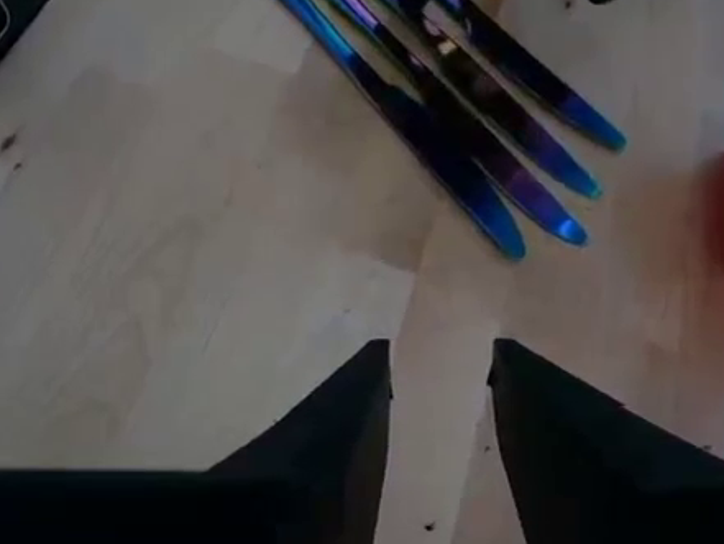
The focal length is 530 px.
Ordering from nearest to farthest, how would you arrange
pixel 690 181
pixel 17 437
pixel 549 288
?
pixel 17 437 < pixel 549 288 < pixel 690 181

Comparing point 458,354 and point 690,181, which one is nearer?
point 458,354

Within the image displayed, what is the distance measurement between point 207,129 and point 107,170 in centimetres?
4.5

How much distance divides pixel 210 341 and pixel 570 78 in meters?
0.232

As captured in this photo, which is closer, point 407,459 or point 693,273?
point 407,459

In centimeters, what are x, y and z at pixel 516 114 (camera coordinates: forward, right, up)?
(26.9, 7.9, 8.1)

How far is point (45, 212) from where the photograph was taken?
0.713 feet

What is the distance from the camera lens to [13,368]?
19.6 cm

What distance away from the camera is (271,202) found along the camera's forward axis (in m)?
0.234

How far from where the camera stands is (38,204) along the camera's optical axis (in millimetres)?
218

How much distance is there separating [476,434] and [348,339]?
0.211 feet

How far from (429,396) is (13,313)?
0.161 metres

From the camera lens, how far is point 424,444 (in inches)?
8.21

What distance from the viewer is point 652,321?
0.243m

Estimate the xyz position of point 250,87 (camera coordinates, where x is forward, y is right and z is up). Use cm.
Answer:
(25.2, -5.2, 8.6)

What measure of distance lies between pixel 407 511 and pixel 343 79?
19.6 centimetres

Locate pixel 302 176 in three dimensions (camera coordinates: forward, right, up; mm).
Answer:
(241, -26, 43)

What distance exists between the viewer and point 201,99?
9.69 inches

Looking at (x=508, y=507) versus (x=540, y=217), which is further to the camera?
(x=540, y=217)

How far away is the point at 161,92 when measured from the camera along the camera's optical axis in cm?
24.4

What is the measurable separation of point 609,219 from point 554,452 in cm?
21.7

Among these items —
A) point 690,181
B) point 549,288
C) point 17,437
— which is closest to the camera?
point 17,437

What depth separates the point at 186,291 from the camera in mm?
215
